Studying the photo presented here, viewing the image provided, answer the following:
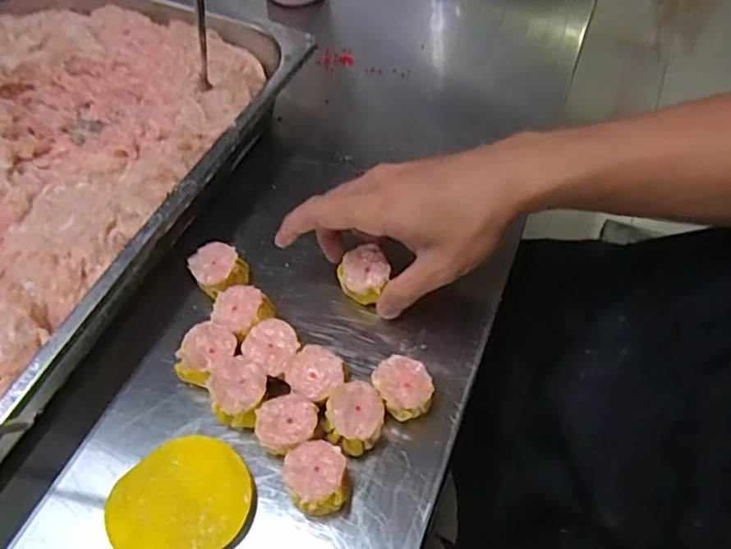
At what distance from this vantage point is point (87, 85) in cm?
57.4

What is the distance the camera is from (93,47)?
0.577 meters

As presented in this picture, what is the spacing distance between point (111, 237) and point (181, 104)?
0.136 meters

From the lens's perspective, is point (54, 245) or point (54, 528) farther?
point (54, 245)

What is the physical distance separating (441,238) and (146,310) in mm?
231

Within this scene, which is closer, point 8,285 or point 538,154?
point 538,154

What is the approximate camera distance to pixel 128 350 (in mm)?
459

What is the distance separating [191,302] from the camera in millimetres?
464

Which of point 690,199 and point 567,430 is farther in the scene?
point 567,430

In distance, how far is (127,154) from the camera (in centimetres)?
47.7

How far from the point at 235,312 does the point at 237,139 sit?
0.137 metres

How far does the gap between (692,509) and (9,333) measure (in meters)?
0.429

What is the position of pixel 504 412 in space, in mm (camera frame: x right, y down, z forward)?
(121, 120, 535)

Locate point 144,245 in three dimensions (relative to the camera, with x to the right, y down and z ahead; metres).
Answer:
(-0.147, -0.019, 0.409)

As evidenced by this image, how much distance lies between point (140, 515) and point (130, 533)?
0.011 metres

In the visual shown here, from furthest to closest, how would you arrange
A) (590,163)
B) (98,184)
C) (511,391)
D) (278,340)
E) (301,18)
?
(301,18)
(511,391)
(98,184)
(278,340)
(590,163)

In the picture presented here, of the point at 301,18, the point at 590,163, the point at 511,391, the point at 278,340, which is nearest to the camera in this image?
the point at 590,163

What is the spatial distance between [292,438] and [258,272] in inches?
6.05

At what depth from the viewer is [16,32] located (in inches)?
22.55

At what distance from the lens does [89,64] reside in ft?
1.891

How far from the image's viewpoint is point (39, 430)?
0.410 meters

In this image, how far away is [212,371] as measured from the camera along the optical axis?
396 mm

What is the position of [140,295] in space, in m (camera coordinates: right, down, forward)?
(-0.167, 0.016, 0.456)
